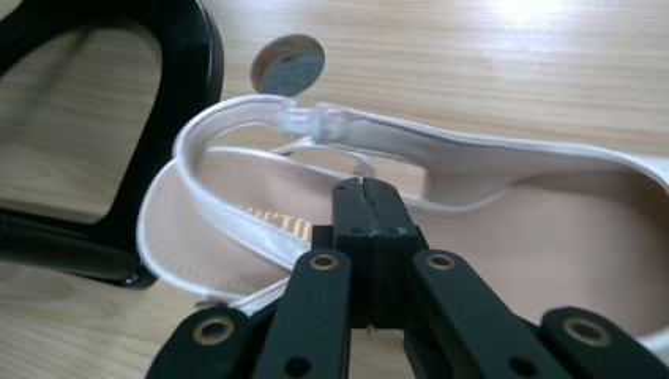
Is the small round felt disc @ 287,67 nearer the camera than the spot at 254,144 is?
no

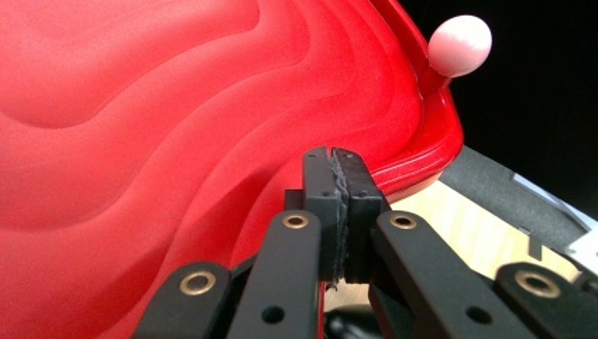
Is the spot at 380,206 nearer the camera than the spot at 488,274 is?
yes

